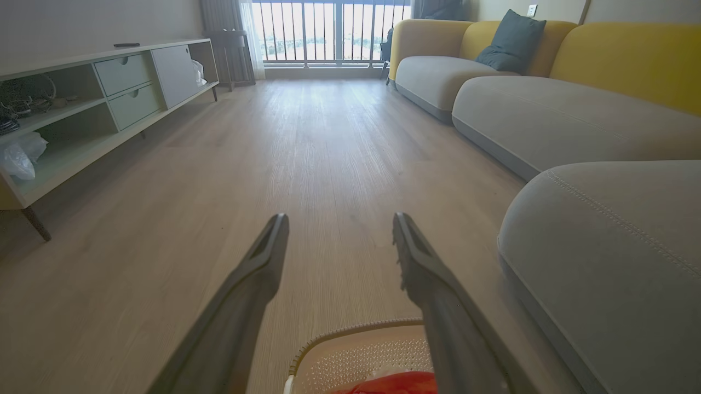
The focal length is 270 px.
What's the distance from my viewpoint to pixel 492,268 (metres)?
0.7 metres

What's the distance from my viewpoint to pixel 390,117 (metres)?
1.9 metres

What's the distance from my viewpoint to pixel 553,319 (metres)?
0.5 metres

